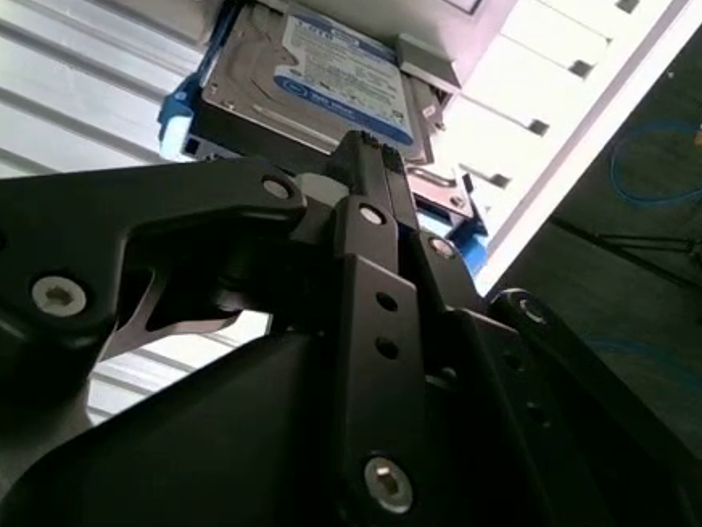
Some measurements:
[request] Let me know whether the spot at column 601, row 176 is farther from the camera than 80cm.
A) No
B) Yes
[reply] B
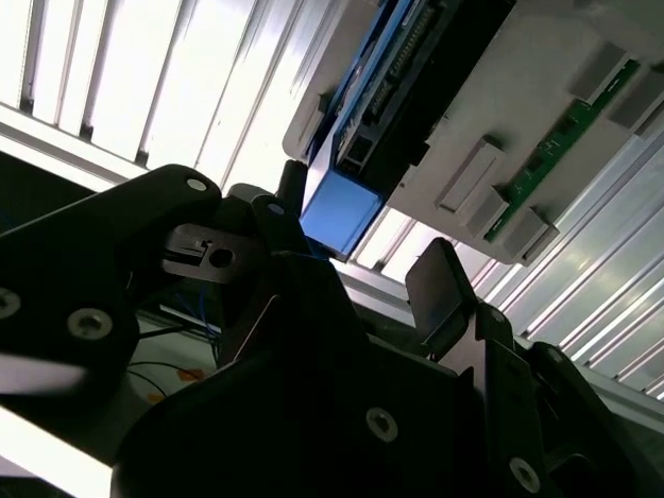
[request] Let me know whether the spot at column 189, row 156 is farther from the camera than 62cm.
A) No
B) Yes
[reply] A
